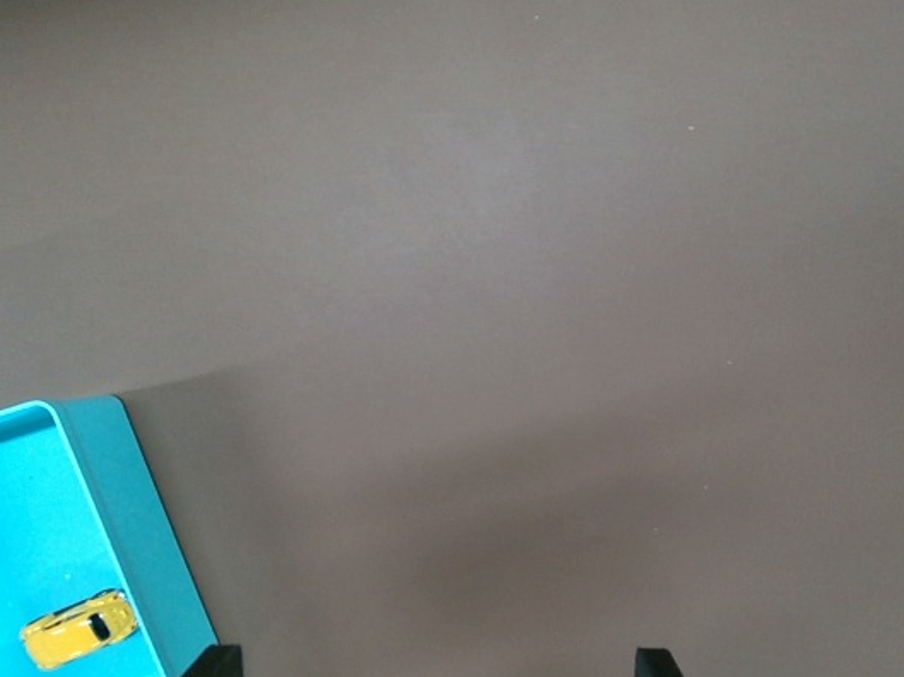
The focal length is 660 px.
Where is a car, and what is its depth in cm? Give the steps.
Position in the image: (96, 623)
Edge pixels: (70, 606), (90, 654)
Size in pixels = √((90 − 70)² + (654 − 606)²) = 52 px
True size ≈ 4.6 cm
Distance from the camera = focal length × true size ÷ size in pixels = 660 × 4.6 ÷ 52 = 58.4 cm
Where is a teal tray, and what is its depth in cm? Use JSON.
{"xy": [46, 512], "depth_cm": 60.3}
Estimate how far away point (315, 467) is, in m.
0.595
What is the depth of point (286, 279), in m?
0.567
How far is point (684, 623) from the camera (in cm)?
61.4
